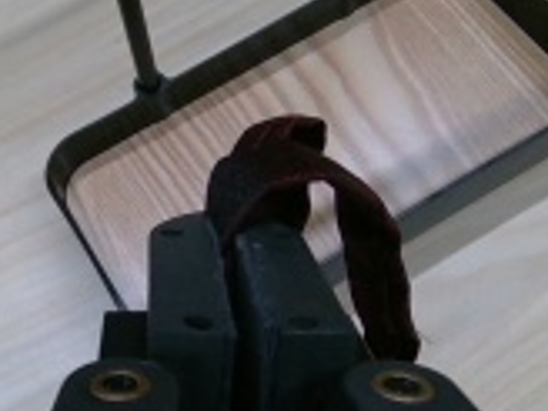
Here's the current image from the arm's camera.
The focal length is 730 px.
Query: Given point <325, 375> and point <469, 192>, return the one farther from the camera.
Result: Point <469, 192>, it's more distant.
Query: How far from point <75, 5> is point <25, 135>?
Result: That's roughly 73 mm.
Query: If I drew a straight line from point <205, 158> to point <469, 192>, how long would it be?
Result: My estimate is 99 mm.
